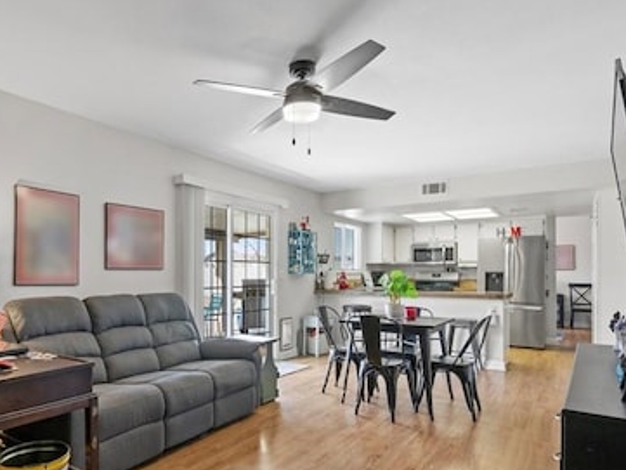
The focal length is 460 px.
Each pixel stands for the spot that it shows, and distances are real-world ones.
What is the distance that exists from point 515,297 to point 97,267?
6.81 m

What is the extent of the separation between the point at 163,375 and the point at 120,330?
21.3 inches

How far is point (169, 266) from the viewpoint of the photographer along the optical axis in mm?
4547

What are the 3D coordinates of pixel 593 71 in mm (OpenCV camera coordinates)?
(1766, -1039, 3514)

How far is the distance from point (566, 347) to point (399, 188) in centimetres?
402

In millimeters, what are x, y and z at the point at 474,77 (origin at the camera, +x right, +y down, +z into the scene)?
(1034, -1046, 3480)

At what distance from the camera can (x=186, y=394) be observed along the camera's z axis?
3.12 m

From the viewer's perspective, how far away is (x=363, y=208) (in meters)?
7.43

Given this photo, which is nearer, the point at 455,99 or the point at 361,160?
the point at 455,99

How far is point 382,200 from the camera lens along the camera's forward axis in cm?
718

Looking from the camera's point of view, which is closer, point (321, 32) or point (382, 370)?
point (321, 32)

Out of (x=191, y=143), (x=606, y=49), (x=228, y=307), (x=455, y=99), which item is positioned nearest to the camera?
(x=606, y=49)

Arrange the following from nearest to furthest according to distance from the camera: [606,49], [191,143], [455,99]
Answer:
1. [606,49]
2. [455,99]
3. [191,143]

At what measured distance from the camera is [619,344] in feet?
7.17

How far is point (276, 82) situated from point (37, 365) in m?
2.34

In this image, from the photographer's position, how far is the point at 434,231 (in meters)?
10.5

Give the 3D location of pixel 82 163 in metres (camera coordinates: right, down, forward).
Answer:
(-1.98, -0.61, 3.72)

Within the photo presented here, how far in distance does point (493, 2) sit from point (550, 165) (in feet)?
13.4

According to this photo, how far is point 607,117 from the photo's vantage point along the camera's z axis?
4424 millimetres

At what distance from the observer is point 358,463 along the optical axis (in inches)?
120

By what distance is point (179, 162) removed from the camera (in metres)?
4.75

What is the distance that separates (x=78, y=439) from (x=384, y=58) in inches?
116

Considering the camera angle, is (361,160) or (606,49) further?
(361,160)
